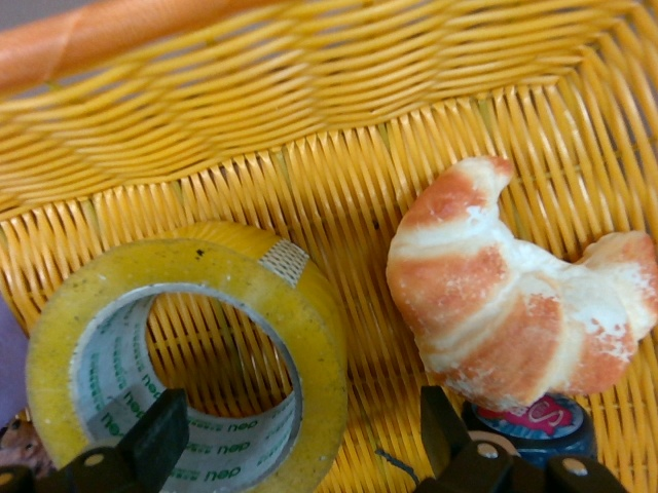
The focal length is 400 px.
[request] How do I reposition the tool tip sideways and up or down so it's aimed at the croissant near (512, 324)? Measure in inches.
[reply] 2.7 to the right; 1.5 up
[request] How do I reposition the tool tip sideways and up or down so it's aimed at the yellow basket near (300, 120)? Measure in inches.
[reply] 0.0 to the left; 4.3 up
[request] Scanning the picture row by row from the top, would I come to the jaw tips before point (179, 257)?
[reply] no
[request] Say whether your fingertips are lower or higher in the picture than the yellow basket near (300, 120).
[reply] lower
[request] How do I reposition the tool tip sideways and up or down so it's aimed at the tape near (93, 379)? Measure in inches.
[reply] 3.1 to the left; 0.5 up
